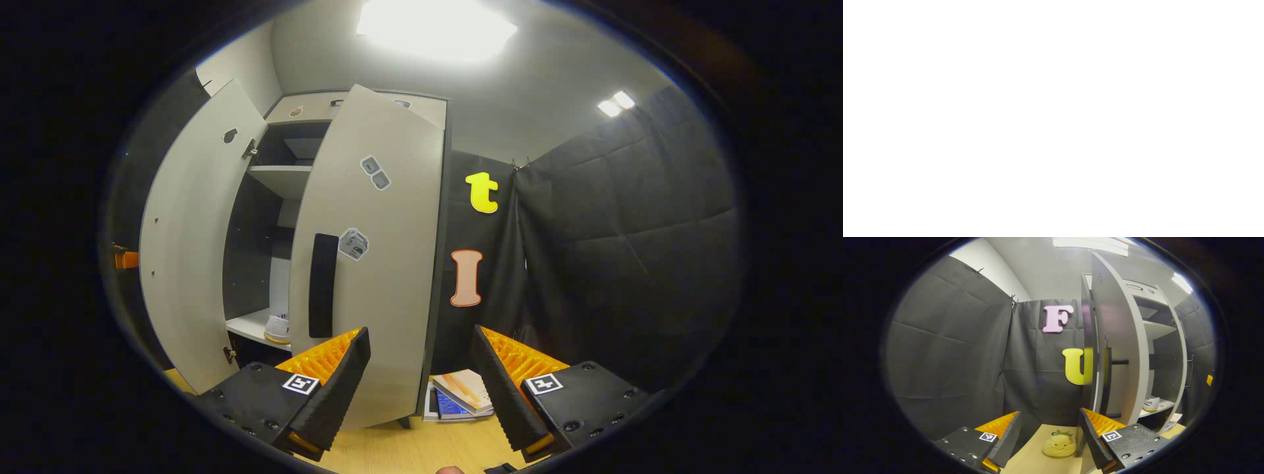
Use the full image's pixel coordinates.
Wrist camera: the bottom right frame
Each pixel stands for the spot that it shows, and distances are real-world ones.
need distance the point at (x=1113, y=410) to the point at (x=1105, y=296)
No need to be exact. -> 32 cm
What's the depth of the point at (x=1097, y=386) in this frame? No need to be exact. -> 36 cm
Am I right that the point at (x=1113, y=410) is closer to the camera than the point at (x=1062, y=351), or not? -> yes
